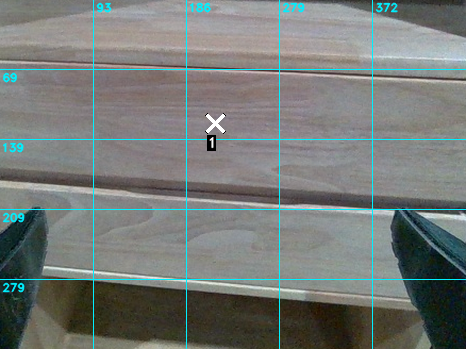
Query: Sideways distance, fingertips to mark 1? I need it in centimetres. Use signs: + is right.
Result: 2.3
